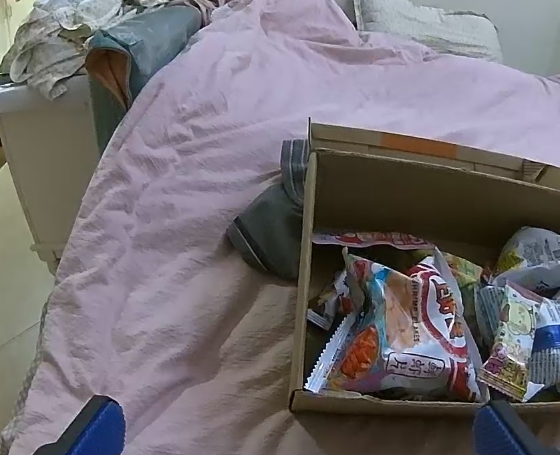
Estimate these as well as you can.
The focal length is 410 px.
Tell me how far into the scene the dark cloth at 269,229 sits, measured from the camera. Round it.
42 cm
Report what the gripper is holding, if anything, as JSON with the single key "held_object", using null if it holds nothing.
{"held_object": null}
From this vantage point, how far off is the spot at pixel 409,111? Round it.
81 cm
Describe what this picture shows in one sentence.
An open cardboard box of packaged snacks sits on a wrinkled pink bedsheet, with dark fabric beside it and a pile of cloth on a pale piece of furniture at the upper left.
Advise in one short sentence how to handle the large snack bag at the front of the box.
Grip it gently by a sealed edge so the contents aren't crushed and the bag doesn't burst.
